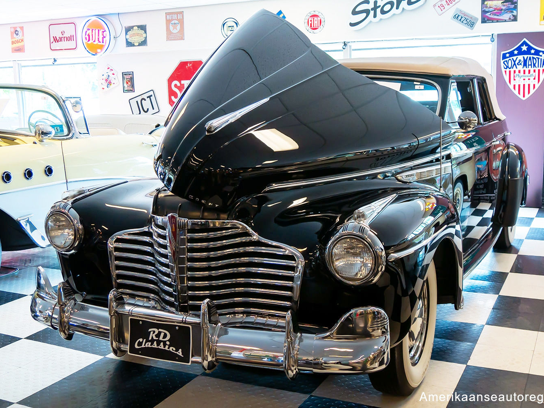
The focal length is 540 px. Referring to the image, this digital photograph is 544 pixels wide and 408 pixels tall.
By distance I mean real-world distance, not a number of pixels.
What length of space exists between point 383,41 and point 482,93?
14.3ft

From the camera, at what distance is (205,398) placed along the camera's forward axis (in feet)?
6.73

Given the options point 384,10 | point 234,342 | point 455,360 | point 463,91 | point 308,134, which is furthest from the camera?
point 384,10

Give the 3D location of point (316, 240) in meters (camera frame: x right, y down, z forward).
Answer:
(0.14, 0.11, 1.70)

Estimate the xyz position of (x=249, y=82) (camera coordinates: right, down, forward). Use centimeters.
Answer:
(-9, -47, 212)

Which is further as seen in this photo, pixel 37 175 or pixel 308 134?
pixel 37 175

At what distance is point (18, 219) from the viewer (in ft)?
11.0

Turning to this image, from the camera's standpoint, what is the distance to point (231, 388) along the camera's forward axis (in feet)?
7.00

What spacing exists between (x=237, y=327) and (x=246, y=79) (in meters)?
0.98

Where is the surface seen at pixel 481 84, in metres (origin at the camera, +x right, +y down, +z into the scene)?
(1.28, -0.73, 3.30)

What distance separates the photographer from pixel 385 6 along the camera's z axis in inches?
279

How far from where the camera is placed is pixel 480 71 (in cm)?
332

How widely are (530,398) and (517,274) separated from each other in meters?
1.72

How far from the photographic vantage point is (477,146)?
9.51 ft

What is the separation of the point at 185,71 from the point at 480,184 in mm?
6582

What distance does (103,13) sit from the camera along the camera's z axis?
919 centimetres

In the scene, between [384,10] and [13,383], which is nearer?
[13,383]

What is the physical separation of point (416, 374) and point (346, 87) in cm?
115

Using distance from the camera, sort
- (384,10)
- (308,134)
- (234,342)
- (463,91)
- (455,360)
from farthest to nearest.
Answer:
(384,10), (463,91), (455,360), (308,134), (234,342)

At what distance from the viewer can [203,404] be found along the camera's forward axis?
2.01 metres

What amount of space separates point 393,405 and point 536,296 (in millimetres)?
1580

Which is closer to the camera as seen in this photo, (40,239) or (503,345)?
(503,345)

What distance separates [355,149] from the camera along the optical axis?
6.53 feet
